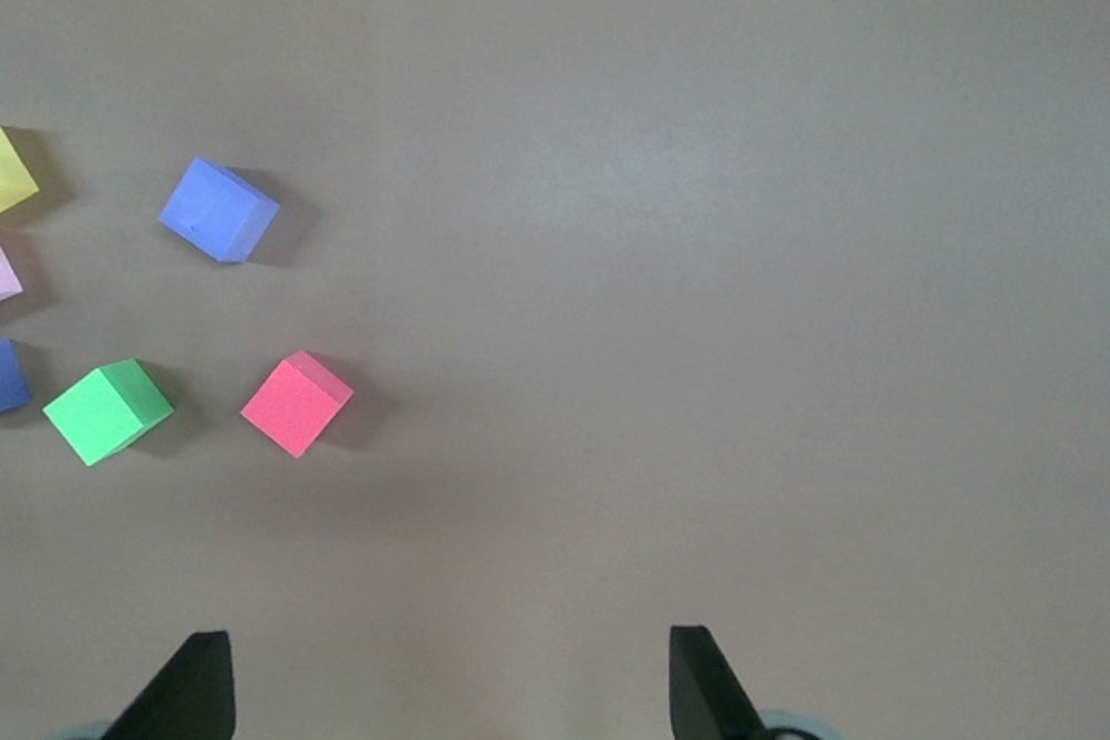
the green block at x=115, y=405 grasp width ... 81 mm
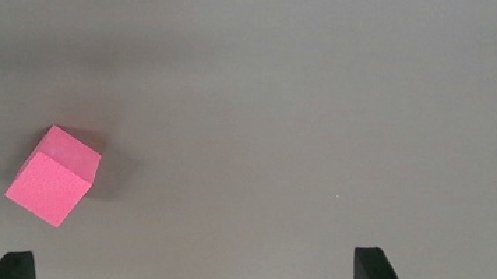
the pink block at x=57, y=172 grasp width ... 60 mm
